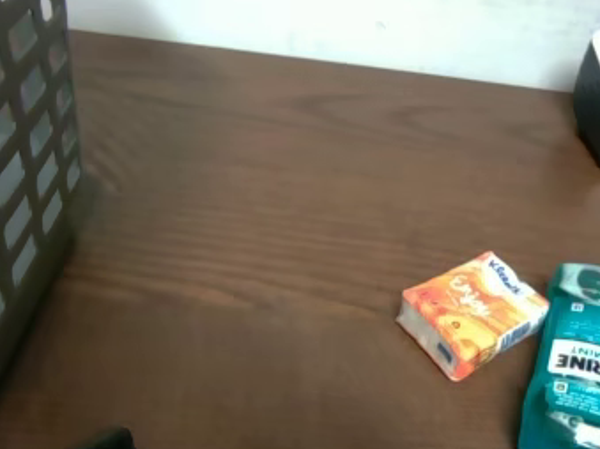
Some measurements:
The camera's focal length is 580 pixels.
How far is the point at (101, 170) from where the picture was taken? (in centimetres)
Roughly 43.6 centimetres
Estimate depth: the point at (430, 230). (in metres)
Roughly 0.396 metres
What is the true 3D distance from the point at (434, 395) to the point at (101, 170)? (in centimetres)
Roughly 28.2 centimetres
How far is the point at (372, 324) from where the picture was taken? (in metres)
Roughly 0.327 metres
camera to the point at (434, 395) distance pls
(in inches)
Roughly 11.4 inches
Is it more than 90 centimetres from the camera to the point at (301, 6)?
Nope
